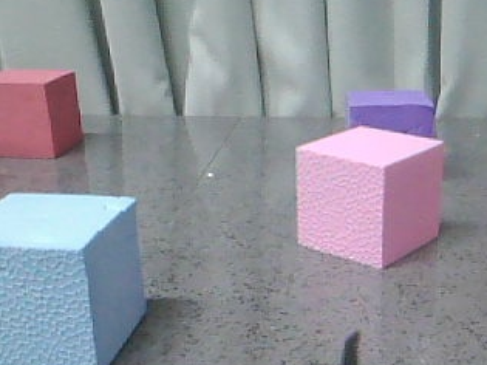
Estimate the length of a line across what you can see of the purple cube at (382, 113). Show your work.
Actual span ~ 6.0 cm
Opposite edges: (348, 113), (433, 113)
Span in pixels = 433 - 348 = 85 px
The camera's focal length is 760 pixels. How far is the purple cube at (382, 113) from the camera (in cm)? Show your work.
Distance = focal length * actual span / span in pixels = 760 * 6.0 / 85 = 53.6 cm
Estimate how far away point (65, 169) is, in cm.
59.8
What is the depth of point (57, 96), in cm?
62.8
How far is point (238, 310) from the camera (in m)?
0.38
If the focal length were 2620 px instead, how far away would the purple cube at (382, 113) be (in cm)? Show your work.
Distance = focal length * actual span / span in pixels = 2620 * 6.0 / 85 = 184.9 cm
